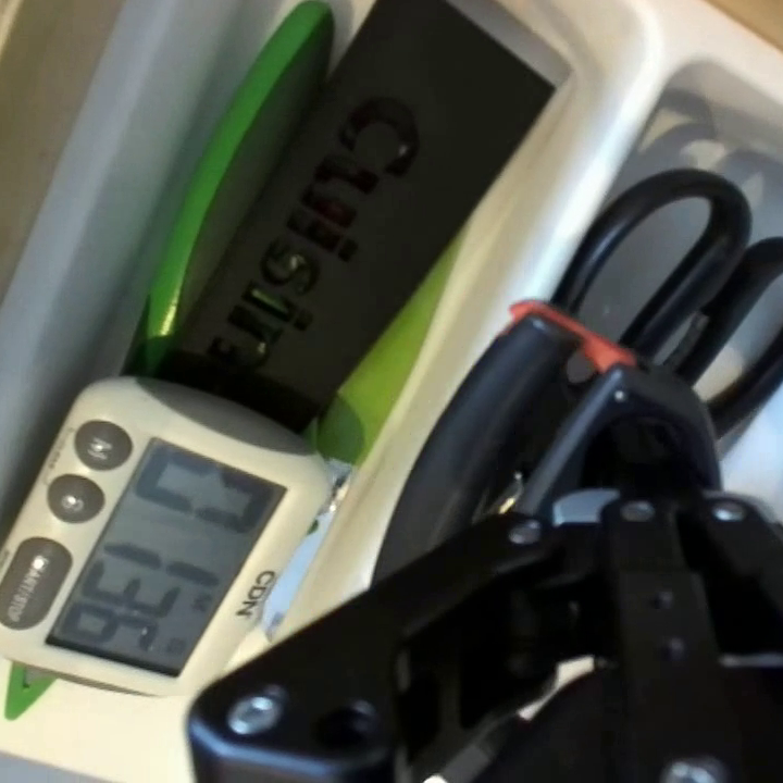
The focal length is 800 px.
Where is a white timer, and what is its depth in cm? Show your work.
Location: (178, 496)
Edge pixels: (34, 487), (262, 600)
Span in the image = √((262 − 34)² + (600 − 487)²) = 254 px
Physical span ≈ 6.0 cm
Distance from the camera = focal length × physical span ÷ span in the image = 800 × 6.0 ÷ 254 = 18.9 cm
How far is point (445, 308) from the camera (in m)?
0.21
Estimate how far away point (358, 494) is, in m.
0.22
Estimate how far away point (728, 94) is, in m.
0.18
